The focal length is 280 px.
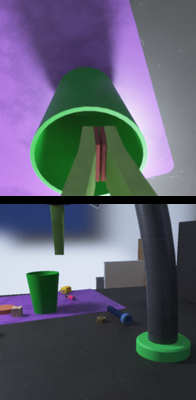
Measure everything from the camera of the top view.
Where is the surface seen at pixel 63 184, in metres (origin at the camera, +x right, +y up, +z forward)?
(-0.028, -0.069, 0.221)

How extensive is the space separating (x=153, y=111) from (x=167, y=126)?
0.027m

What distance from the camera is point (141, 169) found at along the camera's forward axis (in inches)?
8.22

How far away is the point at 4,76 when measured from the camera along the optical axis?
0.908ft

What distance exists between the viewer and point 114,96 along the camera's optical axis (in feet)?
0.721

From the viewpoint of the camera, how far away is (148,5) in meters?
0.254

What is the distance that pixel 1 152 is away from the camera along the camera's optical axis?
0.322 meters

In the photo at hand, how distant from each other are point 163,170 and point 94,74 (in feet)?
0.536

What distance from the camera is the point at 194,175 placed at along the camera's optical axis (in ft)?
1.160

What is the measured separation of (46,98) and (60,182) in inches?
3.96

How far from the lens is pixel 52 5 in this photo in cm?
24.8

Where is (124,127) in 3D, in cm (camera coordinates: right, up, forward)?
(2.3, -2.6, 24.7)

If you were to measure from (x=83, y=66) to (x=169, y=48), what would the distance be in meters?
0.084

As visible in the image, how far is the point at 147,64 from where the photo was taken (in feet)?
0.923

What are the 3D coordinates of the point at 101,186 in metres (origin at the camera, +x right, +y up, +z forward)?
(0.002, -0.071, 0.226)

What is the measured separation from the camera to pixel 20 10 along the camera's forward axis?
0.248 meters
